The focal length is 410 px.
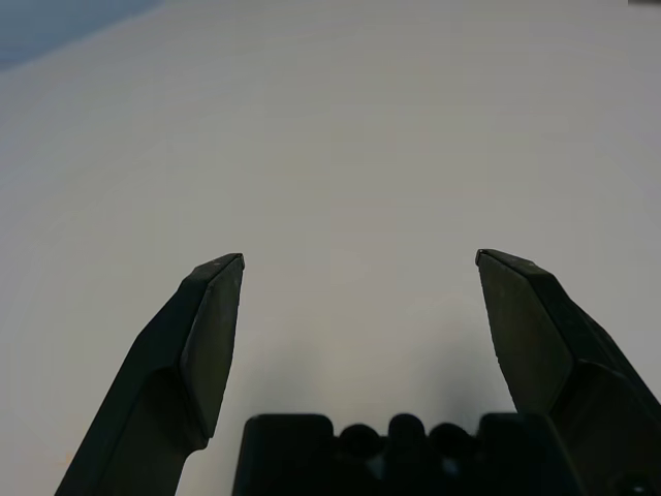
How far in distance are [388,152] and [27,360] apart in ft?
0.902

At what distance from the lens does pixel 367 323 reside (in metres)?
0.207

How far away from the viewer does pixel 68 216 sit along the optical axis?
1.125 feet

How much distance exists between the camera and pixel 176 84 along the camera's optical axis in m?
0.540

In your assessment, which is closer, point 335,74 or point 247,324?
point 247,324

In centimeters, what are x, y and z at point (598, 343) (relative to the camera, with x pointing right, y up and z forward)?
(5.1, -1.8, 7.8)

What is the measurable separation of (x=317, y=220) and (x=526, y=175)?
141 mm

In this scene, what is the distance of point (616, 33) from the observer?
39.5 cm

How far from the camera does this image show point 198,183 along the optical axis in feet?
1.119

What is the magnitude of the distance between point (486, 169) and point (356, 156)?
0.099 metres

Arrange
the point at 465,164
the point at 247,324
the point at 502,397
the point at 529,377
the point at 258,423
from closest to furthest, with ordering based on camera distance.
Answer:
the point at 258,423, the point at 529,377, the point at 502,397, the point at 247,324, the point at 465,164

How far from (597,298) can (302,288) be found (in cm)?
14.9

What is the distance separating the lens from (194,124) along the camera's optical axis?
0.430 meters

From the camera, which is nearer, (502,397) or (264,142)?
(502,397)

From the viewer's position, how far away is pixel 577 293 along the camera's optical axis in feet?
0.645

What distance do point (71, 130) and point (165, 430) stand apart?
53.5 cm

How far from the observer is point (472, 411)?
0.167 m

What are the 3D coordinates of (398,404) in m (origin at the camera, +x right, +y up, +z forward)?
(0.029, -0.066, 0.174)

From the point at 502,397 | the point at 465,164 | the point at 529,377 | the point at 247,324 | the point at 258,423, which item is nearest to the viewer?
the point at 258,423

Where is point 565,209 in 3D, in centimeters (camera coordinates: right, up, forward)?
(13.8, 2.4, 23.9)

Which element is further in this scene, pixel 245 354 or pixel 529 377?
pixel 245 354

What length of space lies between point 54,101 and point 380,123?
0.499 m

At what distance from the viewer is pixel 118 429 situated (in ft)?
0.210
